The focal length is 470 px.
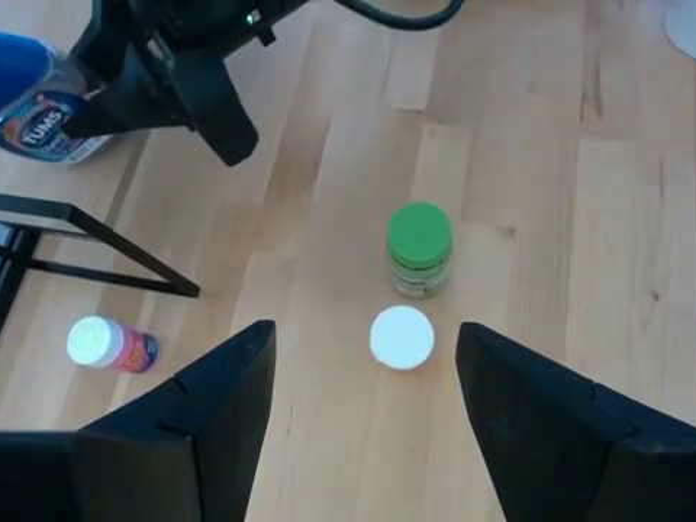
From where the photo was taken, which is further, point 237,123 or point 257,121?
point 257,121

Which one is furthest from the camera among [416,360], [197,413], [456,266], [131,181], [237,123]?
[131,181]

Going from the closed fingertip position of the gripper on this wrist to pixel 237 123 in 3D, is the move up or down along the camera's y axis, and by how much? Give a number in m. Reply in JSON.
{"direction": "up", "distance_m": 0.101}

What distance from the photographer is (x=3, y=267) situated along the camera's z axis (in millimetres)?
455

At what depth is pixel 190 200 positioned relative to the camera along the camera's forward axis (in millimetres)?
468

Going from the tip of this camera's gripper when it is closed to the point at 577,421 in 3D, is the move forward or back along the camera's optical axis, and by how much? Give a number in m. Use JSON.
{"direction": "back", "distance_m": 0.046}

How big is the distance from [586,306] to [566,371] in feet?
1.146

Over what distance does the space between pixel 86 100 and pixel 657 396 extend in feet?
1.555

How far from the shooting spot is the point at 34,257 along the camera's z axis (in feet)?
1.547

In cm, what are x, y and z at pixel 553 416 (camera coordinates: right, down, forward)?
(3.0, 2.3, 6.9)

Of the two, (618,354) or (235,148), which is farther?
(618,354)

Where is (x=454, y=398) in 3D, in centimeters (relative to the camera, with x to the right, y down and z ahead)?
(8.6, 11.2, 38.6)

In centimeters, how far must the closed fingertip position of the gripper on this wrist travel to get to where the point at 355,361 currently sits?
29.9

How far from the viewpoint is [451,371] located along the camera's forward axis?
39.0cm

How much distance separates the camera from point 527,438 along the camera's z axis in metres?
0.077

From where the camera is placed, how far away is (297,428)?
39.8 centimetres

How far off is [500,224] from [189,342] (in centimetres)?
30.0

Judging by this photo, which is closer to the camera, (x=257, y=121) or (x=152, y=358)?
(x=152, y=358)

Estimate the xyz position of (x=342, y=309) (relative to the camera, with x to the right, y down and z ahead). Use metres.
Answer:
(-0.005, 0.043, 0.416)

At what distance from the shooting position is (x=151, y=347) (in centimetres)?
41.5

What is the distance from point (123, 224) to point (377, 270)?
265mm

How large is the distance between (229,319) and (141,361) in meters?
0.084

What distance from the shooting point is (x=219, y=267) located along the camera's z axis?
1.453 feet

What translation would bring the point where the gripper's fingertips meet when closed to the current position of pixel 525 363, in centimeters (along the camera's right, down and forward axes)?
(2.6, -0.2, -2.7)

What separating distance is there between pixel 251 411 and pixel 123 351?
13.09 inches

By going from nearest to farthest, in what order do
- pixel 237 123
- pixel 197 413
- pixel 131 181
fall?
pixel 197 413, pixel 237 123, pixel 131 181

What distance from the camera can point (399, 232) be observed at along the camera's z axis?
0.334 m
